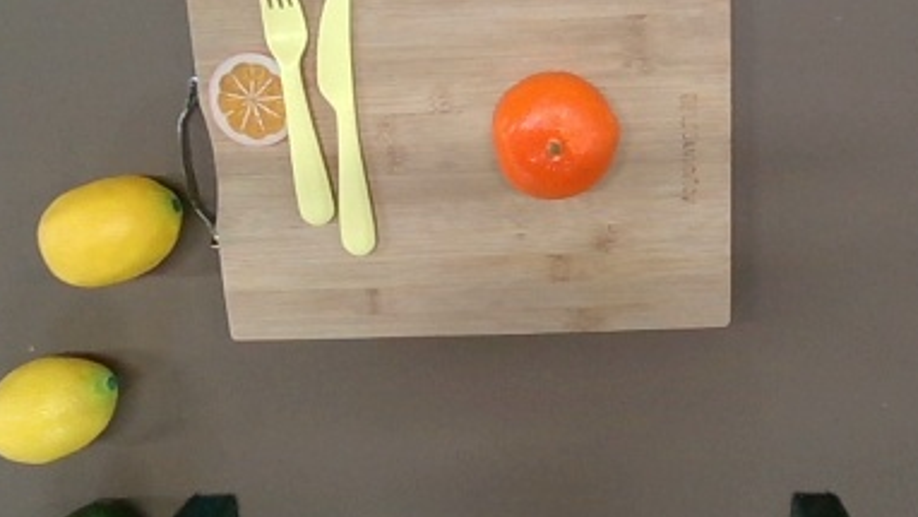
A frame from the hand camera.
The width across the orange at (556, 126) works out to 7.1 cm.
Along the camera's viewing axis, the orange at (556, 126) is 52.3 cm out.
